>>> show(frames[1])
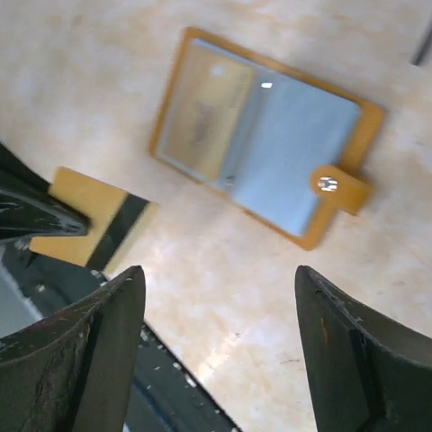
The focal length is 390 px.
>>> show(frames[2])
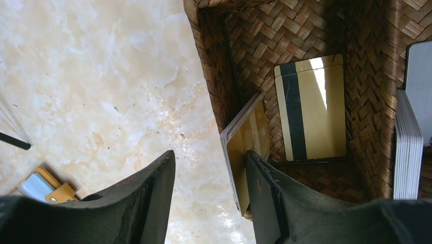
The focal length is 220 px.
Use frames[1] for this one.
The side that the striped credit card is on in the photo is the left.
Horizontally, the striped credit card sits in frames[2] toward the right.
